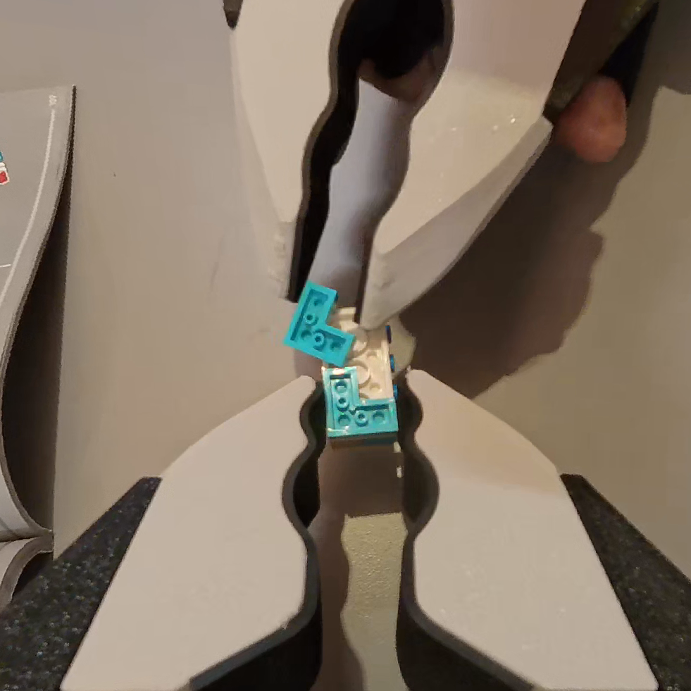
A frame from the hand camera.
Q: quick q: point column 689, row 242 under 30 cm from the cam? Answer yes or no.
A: Yes.
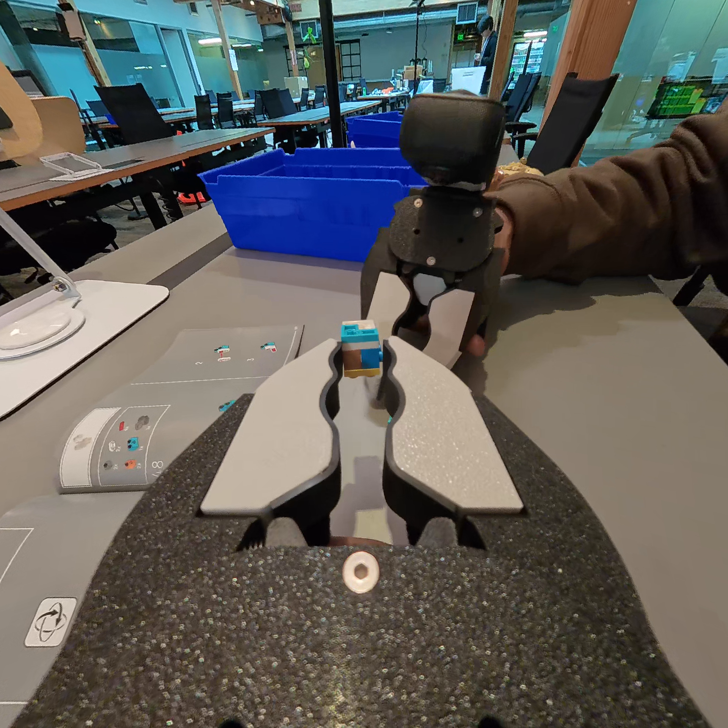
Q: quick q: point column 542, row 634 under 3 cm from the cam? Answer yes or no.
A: No.
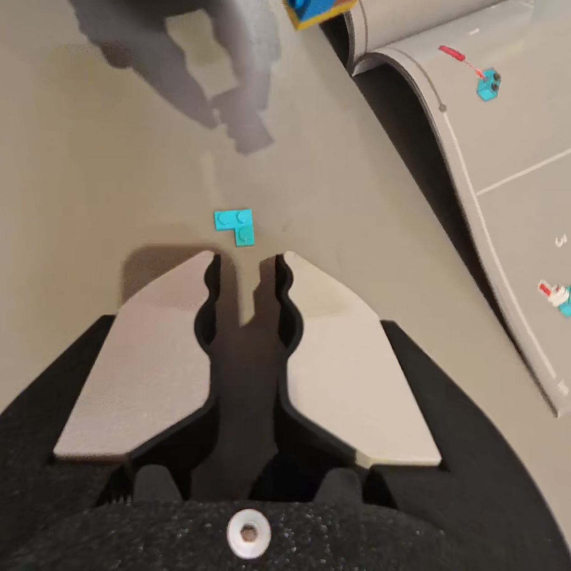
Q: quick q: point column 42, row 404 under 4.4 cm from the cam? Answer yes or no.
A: No.
